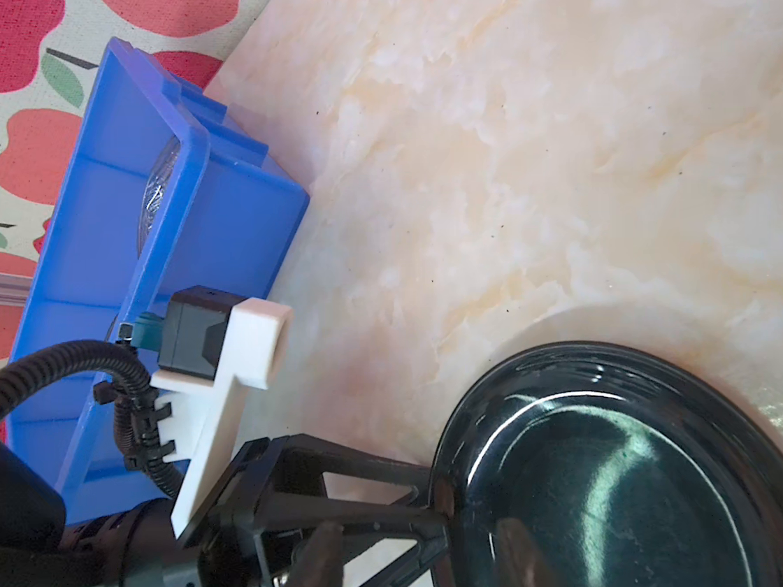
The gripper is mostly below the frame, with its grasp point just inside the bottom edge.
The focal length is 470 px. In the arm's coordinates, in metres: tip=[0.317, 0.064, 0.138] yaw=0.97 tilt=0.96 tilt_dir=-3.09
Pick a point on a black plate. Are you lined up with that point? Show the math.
Black plate: pixel (593, 443)
Where the gripper would land, going straight down: (611, 478)
Offset right in the image ≈ -0.005 m
Offset up in the image ≈ 0.012 m
Image right, in the arm's axes = (cos(yaw), sin(yaw)) = (cos(0.97), sin(0.97)) = (0.565, 0.825)
Image up, in the arm's axes = (-sin(yaw), cos(yaw)) = (-0.825, 0.565)
Move = offset right × image right + offset up × image up = -0.005 × (0.565, 0.825) + 0.012 × (-0.825, 0.565) = (-0.013, 0.003) m
Target = tip + move = (0.317, 0.064) + (-0.013, 0.003) = (0.304, 0.067) m
Distance to move = √((-0.013)² + 0.003²) = 0.013 m
Lined up (within 0.02 m)? 0.013 < 0.02, so yes
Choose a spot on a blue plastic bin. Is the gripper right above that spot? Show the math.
Blue plastic bin: pixel (229, 213)
Where the gripper would land, going straight down: (611, 478)
Offset right in the image ≈ -0.212 m
Offset up in the image ≈ 0.142 m
Image right, in the arm's axes = (cos(yaw), sin(yaw)) = (cos(0.97), sin(0.97)) = (0.565, 0.825)
Image up, in the arm's axes = (-sin(yaw), cos(yaw)) = (-0.825, 0.565)
Move = offset right × image right + offset up × image up = -0.212 × (0.565, 0.825) + 0.142 × (-0.825, 0.565) = (-0.237, -0.095) m
Target = tip + move = (0.317, 0.064) + (-0.237, -0.095) = (0.080, -0.031) m
Distance to move = √((-0.237)² + (-0.095)²) = 0.255 m
Lined up (within 0.02 m)? 0.255 ≥ 0.02, so no
